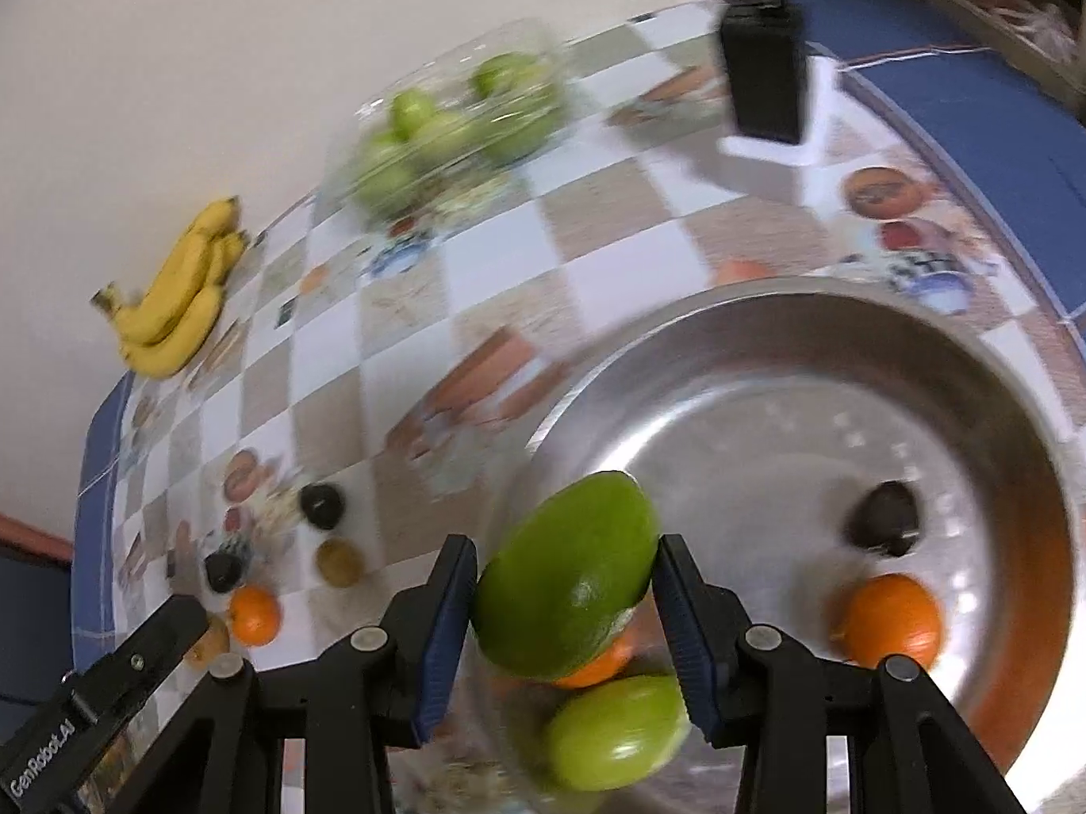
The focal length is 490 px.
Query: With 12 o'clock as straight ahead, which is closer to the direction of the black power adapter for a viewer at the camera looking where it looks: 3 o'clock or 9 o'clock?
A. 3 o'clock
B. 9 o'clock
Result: A
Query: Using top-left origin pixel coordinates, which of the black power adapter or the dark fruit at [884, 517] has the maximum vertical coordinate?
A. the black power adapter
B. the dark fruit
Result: B
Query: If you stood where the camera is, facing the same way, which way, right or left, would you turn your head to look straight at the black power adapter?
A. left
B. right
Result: B
